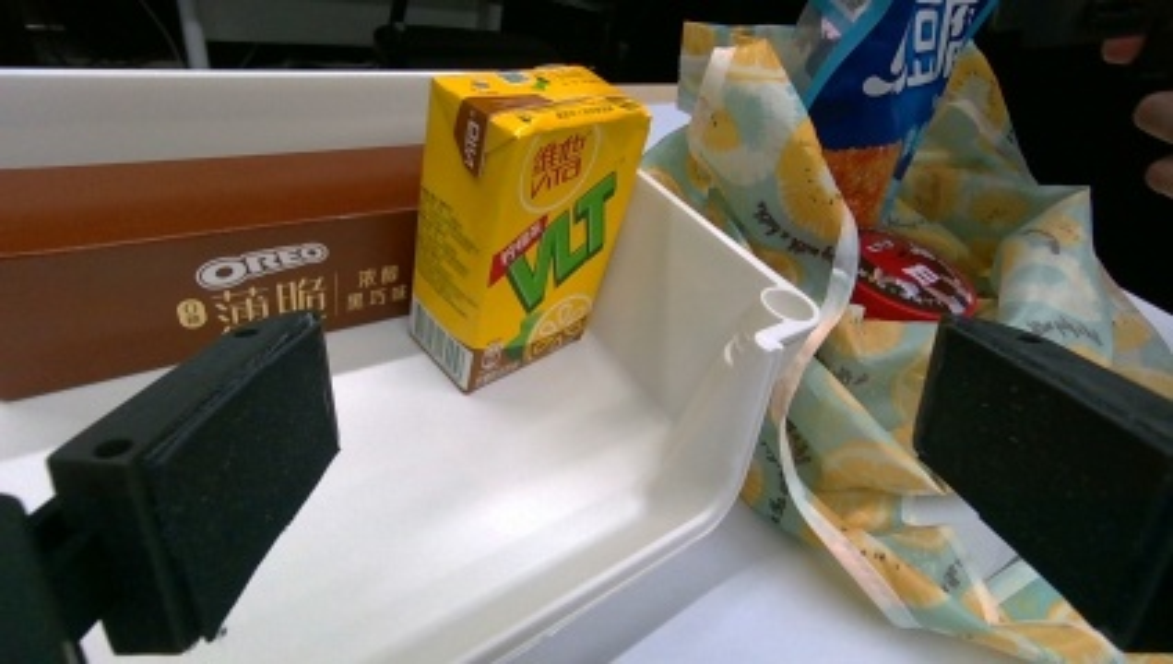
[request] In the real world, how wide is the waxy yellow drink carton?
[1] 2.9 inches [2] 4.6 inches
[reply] [1]
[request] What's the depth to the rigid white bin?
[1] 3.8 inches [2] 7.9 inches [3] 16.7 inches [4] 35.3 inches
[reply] [2]
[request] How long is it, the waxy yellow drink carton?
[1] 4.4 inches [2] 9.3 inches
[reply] [1]
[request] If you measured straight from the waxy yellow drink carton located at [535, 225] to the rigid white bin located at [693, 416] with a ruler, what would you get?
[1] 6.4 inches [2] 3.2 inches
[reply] [2]
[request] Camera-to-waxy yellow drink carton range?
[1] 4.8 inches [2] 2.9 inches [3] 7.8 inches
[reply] [3]
